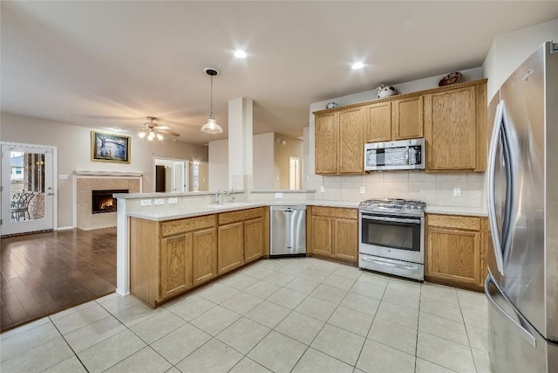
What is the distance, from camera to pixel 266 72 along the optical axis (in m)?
3.19

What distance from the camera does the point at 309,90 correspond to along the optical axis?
3.82 meters

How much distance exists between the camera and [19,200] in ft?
17.1

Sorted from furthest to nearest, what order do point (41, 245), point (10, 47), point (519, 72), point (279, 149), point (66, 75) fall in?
point (279, 149) → point (41, 245) → point (66, 75) → point (10, 47) → point (519, 72)

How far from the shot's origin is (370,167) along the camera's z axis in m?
3.41

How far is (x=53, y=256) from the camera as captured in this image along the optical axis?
12.3 ft

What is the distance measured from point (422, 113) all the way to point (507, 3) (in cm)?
125

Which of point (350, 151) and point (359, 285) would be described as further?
point (350, 151)

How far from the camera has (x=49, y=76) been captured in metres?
3.28

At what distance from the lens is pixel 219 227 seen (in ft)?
9.57

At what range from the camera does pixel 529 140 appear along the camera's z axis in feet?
3.44

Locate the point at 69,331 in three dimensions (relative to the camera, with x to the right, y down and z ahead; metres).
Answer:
(-1.72, 1.19, 1.93)

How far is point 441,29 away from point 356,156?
175 centimetres

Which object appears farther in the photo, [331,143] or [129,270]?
[331,143]

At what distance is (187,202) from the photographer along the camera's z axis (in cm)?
318

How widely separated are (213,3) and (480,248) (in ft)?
11.9

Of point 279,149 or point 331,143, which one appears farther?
point 279,149

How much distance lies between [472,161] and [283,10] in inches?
106

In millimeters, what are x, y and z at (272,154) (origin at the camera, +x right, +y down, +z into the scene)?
(-196, -966, 7016)

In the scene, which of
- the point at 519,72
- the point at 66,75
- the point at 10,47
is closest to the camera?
the point at 519,72

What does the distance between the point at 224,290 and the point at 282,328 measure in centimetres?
95

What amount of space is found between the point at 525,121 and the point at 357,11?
162cm

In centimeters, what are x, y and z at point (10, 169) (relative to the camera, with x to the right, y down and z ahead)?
(-581, -38, 507)
